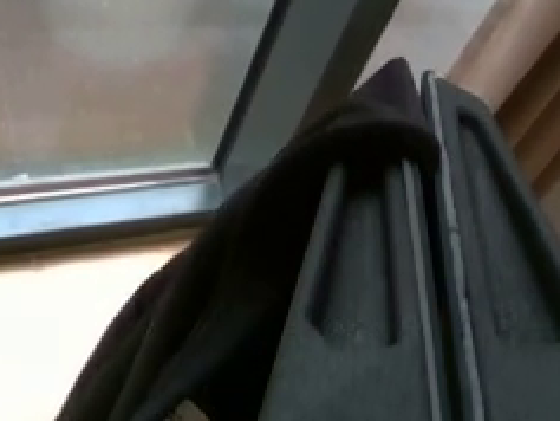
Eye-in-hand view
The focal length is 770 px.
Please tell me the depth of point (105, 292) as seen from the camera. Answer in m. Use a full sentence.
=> Point (105, 292) lies at roughly 1.38 metres from the camera.
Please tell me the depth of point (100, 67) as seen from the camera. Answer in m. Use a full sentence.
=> Point (100, 67) lies at roughly 1.24 metres from the camera.
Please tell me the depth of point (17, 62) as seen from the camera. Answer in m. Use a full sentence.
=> Point (17, 62) lies at roughly 1.18 metres from the camera.
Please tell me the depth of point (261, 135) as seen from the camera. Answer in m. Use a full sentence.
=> Point (261, 135) lies at roughly 1.32 metres from the camera.
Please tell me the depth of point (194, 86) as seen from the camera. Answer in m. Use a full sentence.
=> Point (194, 86) lies at roughly 1.35 metres from the camera.
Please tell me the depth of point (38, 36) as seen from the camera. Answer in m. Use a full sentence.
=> Point (38, 36) lies at roughly 1.14 metres from the camera.
